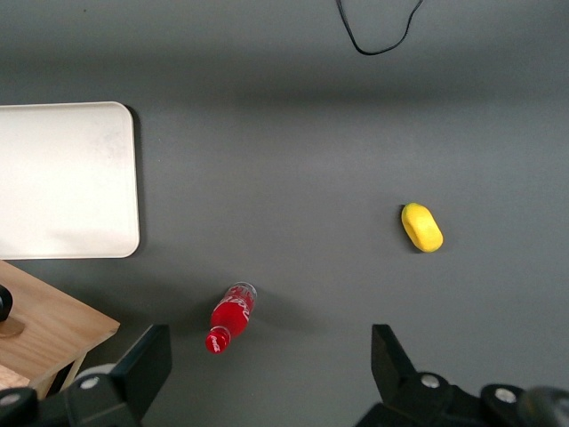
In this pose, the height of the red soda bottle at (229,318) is 191 mm.
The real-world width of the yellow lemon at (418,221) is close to 47 mm.
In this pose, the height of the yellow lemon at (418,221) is 54 mm.
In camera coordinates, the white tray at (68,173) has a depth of 601 mm.
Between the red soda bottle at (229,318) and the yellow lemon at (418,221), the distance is 322 mm.
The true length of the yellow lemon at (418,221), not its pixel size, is 85 mm.
